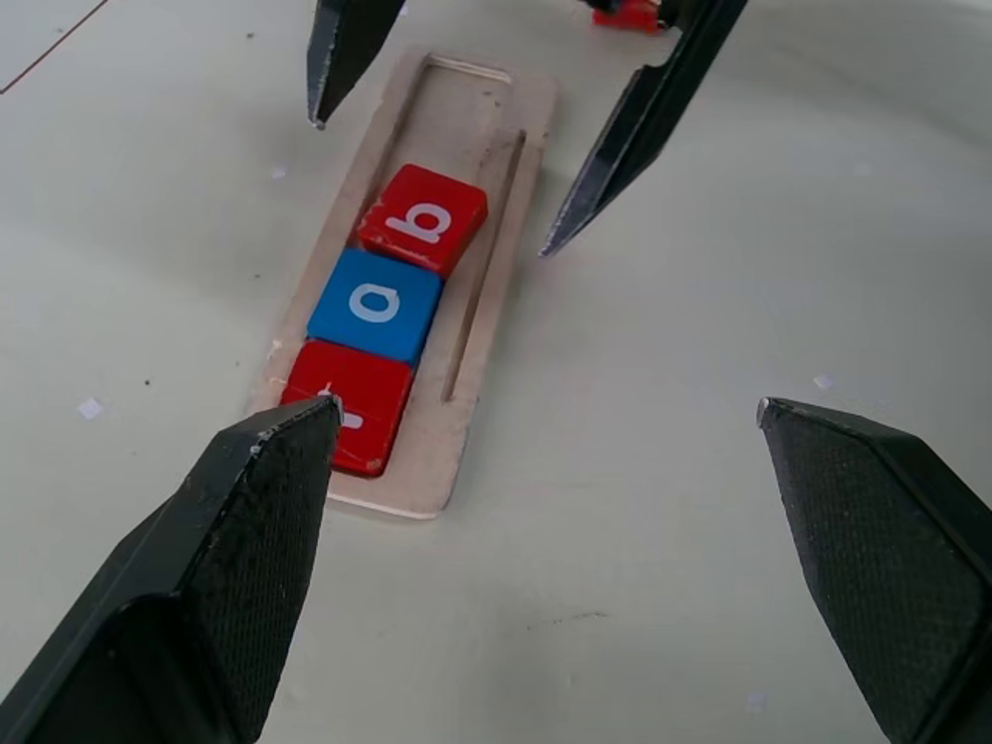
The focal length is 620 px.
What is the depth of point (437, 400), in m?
0.173
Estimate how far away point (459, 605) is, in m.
0.152
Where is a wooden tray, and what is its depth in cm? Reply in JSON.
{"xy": [453, 115], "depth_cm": 22.4}
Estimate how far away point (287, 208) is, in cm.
20.2
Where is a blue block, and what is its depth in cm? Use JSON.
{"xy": [377, 303], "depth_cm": 17.6}
